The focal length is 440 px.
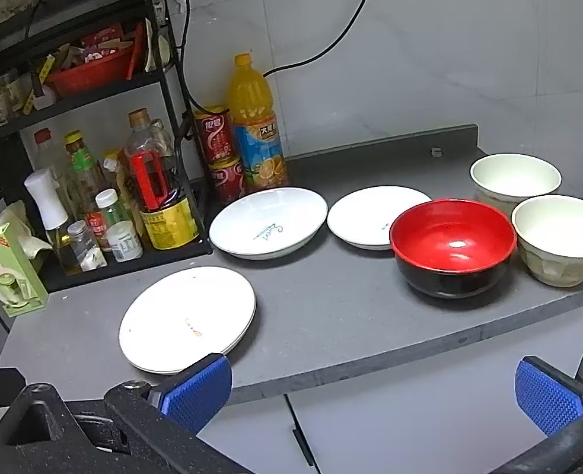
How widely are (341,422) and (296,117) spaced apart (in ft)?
1.84

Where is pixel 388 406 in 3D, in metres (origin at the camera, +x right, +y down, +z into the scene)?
(0.125, 0.228, 0.555)

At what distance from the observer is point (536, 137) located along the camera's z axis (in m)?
0.90

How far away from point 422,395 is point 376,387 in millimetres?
77

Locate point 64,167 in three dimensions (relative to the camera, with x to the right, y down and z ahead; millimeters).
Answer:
(-427, -128, 742)

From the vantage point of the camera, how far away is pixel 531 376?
0.10 meters

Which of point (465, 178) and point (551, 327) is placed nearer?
point (551, 327)

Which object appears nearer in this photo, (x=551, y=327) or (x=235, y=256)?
(x=551, y=327)

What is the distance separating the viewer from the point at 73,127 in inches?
30.55

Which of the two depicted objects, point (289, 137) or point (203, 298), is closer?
point (203, 298)

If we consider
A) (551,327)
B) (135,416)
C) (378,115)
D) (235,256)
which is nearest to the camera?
(135,416)

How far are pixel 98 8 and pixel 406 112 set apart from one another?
2.084ft

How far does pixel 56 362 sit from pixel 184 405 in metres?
0.60

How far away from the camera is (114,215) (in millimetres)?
716

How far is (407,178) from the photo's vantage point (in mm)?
816

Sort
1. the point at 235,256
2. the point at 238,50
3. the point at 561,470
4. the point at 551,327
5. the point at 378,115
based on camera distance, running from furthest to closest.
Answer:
the point at 378,115 → the point at 238,50 → the point at 235,256 → the point at 551,327 → the point at 561,470

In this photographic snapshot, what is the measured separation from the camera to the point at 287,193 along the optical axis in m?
0.78

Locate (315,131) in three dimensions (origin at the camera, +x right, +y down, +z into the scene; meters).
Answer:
(0.045, -0.207, 0.858)

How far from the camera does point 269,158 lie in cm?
78.2

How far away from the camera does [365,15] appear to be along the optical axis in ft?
2.43

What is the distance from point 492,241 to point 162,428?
0.55 m

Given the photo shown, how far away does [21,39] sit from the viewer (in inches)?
26.50

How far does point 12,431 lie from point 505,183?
2.463 feet
